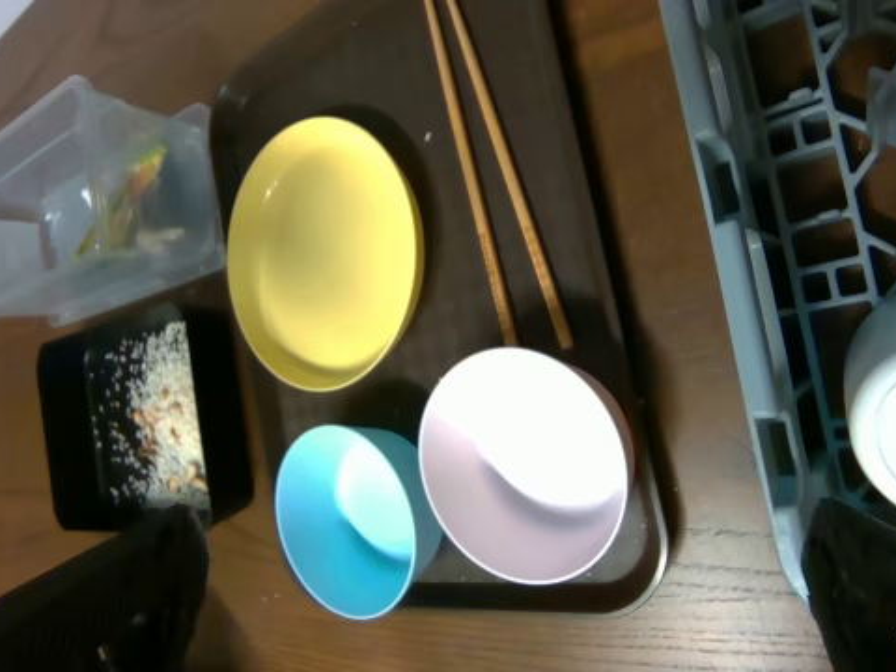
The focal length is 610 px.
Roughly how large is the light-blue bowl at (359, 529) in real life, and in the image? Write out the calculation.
True size ~ 12.1 cm
Edges: (327, 426), (385, 613)
Size in pixels = sqrt((385 - 327)**2 + (613 - 426)**2) = 196 px
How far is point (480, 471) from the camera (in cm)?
35.8
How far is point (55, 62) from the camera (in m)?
0.642
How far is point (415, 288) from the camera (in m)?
0.372
